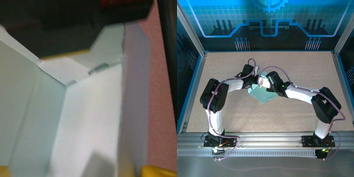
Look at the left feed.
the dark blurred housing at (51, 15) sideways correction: 8 mm to the left.
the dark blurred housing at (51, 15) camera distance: 65 mm.
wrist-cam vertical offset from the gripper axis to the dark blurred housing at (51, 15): 71 mm up.
